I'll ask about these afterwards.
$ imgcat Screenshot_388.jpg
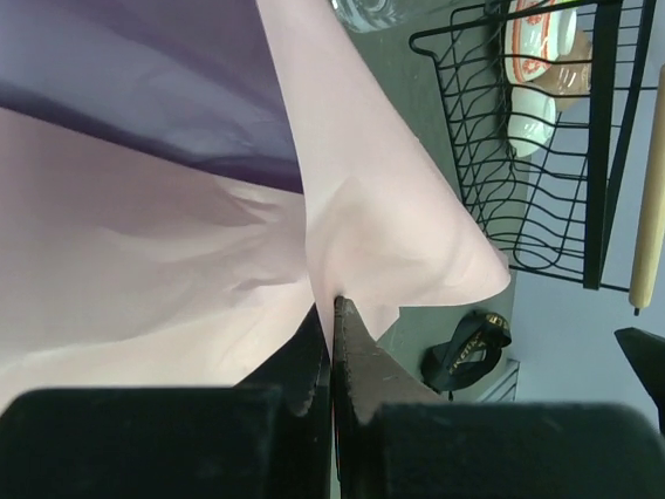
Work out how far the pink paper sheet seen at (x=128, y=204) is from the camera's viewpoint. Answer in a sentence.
It's about 225 millimeters away.
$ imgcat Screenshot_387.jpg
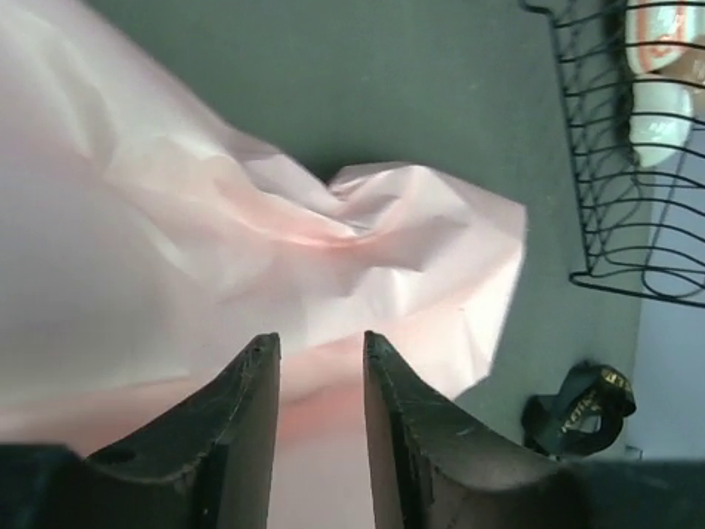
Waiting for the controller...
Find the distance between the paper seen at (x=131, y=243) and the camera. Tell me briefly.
Maybe 218 millimeters.
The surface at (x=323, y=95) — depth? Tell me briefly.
Approximately 297 millimeters.
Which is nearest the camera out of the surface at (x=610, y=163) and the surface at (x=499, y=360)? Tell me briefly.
The surface at (x=499, y=360), by the look of it.
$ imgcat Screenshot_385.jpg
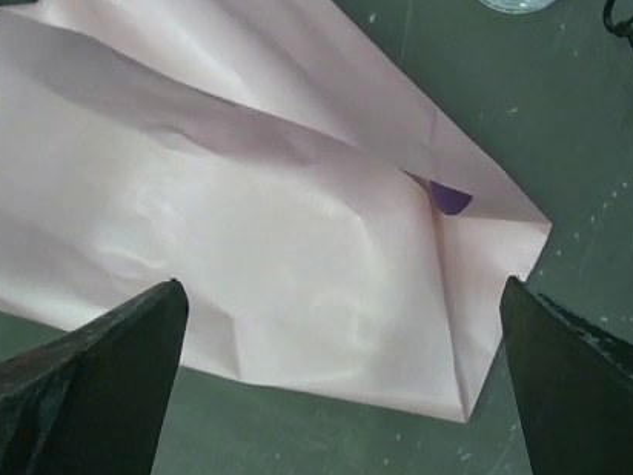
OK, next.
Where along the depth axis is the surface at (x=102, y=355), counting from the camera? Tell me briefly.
102 millimeters from the camera.
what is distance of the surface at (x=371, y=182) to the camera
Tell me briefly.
Looks like 330 millimeters.
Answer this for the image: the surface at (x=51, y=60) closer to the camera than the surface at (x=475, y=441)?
Nope.
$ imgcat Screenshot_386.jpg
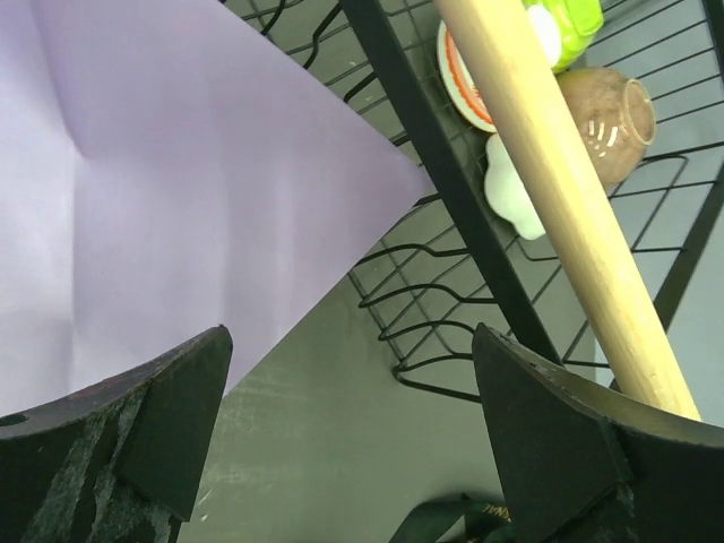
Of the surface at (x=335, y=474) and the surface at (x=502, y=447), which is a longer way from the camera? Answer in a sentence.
I think the surface at (x=335, y=474).
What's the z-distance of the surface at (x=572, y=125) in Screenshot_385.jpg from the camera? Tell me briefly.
Looks like 349 millimeters.
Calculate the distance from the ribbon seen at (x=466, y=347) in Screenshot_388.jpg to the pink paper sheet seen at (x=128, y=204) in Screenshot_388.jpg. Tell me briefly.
approx 505 millimeters
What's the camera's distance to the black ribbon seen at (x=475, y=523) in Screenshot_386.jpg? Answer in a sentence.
It's roughly 335 millimeters from the lens.
